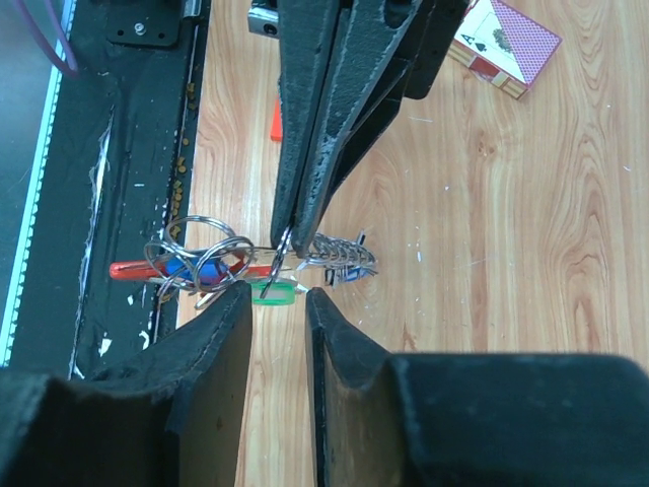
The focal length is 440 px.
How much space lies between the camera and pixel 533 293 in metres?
0.40

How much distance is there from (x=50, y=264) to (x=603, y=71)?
557 millimetres

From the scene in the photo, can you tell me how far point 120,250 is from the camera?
37.8 centimetres

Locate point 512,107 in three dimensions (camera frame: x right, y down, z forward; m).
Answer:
(0.181, -0.132, 0.431)

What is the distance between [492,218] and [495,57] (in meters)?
0.15

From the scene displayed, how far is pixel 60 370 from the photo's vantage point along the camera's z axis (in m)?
0.35

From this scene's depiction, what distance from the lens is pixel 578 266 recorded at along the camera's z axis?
0.41m

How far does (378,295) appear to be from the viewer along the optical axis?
1.280 ft

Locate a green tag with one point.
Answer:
(275, 294)

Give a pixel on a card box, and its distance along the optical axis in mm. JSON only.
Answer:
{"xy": [509, 43], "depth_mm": 419}

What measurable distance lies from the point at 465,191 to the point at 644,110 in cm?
20.0

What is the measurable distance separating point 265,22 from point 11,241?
1.101 ft

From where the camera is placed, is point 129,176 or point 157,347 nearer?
point 157,347

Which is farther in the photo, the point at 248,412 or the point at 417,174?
the point at 417,174

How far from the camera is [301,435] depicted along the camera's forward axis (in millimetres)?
365

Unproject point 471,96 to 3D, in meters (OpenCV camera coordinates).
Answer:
(0.141, -0.142, 0.429)

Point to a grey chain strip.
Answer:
(342, 255)

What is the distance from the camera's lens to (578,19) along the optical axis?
453 millimetres

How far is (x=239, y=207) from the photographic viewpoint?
39.4 cm

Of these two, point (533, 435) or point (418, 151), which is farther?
point (418, 151)
